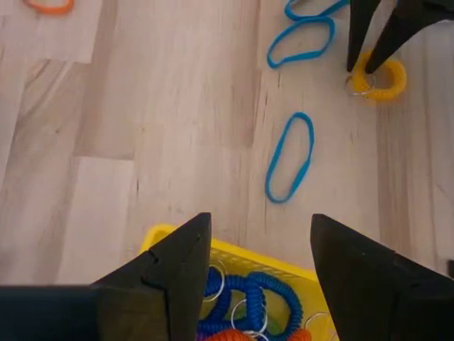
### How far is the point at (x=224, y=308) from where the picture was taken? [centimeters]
20.8 cm.

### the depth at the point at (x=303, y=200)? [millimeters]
247 mm.

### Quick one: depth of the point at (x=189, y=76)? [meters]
0.262 m.

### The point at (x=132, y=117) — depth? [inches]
9.9 in.

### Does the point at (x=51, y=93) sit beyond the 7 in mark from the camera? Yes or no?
Yes.

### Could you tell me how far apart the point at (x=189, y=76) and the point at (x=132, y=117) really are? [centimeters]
5.9 cm.

